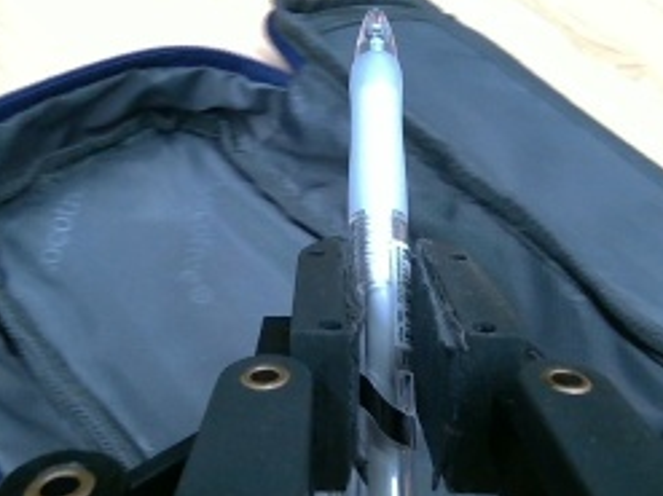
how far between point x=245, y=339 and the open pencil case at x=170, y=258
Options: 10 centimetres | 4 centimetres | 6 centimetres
4 centimetres
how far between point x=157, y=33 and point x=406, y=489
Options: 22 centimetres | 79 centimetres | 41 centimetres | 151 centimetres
22 centimetres
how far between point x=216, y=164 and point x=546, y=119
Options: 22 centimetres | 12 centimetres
12 centimetres
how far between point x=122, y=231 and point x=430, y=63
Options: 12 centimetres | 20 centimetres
12 centimetres
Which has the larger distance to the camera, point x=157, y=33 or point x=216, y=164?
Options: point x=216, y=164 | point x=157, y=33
point x=157, y=33
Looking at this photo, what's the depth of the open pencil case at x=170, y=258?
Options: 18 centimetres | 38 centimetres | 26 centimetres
18 centimetres
